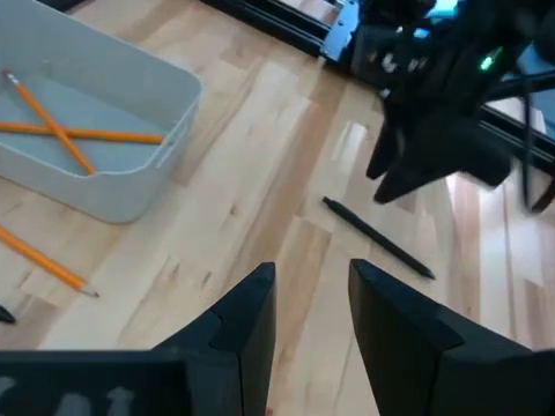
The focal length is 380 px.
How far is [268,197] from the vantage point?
1.285 feet

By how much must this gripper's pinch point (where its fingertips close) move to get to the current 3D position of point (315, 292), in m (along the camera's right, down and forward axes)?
(0.025, 0.058, 0.236)

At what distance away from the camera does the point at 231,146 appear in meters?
0.416

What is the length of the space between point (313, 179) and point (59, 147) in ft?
0.843

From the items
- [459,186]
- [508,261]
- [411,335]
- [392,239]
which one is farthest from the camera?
[459,186]

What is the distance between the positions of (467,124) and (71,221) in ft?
1.015

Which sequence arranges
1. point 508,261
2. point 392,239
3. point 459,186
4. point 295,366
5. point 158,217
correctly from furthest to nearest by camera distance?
point 459,186 > point 508,261 > point 392,239 > point 158,217 > point 295,366

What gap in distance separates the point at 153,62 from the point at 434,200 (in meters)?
0.355

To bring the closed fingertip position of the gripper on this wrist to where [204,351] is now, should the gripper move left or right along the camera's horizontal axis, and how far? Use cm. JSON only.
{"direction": "left", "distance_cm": 2.1}

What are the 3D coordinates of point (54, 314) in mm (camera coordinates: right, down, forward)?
(-162, 78, 270)

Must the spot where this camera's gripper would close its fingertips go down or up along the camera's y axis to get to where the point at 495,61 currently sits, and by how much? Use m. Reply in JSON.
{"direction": "up", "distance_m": 0.121}

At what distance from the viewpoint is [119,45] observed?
340mm

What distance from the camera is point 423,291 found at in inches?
15.06

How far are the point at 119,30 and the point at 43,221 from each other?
28.5cm

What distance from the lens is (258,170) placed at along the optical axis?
407 mm

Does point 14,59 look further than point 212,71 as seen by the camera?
No

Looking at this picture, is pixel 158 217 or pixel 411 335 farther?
pixel 158 217

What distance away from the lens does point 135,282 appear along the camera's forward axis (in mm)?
301

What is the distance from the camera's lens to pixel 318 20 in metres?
0.595

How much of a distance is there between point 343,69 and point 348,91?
1.78 inches

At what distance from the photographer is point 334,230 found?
0.392 metres

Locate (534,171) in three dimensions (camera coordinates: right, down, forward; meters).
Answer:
(0.400, -0.057, 0.579)

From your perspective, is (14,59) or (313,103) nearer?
(14,59)

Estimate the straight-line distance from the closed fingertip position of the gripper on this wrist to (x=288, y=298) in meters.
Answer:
0.232

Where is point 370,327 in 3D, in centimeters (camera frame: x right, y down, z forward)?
(2.2, 2.8, 8.7)

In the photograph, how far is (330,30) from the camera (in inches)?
23.04

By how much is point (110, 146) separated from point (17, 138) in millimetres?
78
